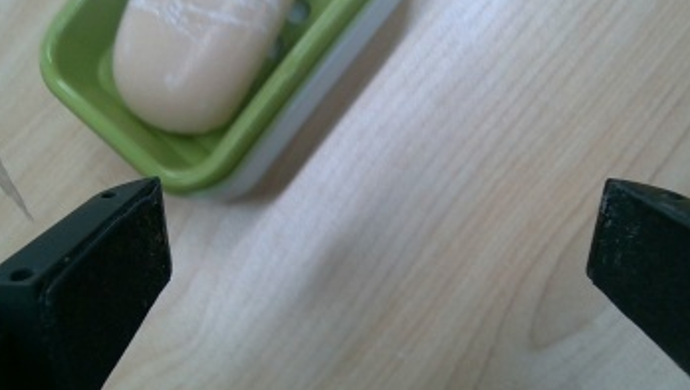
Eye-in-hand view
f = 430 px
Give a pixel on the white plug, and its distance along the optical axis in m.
This image doesn't seem to have a white plug in it.
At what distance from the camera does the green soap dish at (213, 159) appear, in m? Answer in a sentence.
Seen from the camera, the green soap dish at (213, 159) lies at a depth of 0.137 m.
